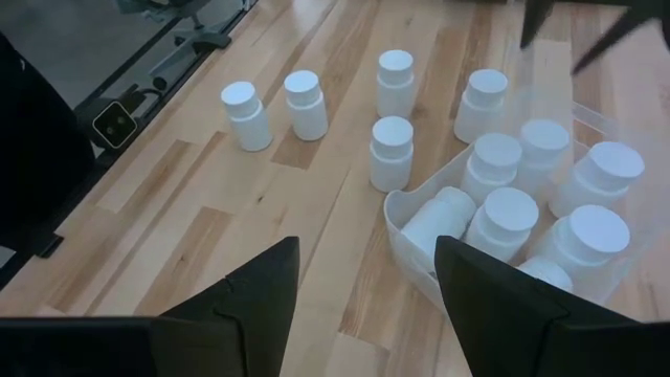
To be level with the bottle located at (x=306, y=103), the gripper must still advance 10.4 inches.
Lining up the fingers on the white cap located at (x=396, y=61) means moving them 2.0 inches to the right and 2.3 inches up.
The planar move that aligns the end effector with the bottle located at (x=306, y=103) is 1.7 inches to the left and 0.7 inches up.
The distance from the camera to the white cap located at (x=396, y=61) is 13.9 inches.
